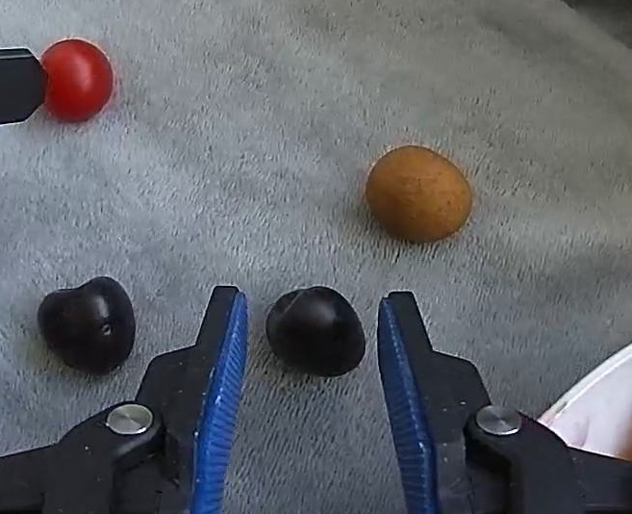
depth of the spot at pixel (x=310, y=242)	0.16m
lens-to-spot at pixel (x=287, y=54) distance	0.18m
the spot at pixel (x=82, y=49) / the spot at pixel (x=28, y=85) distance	0.04m
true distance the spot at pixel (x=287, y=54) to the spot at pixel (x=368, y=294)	0.08m
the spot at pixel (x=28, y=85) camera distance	0.13m
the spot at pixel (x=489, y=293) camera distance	0.16m
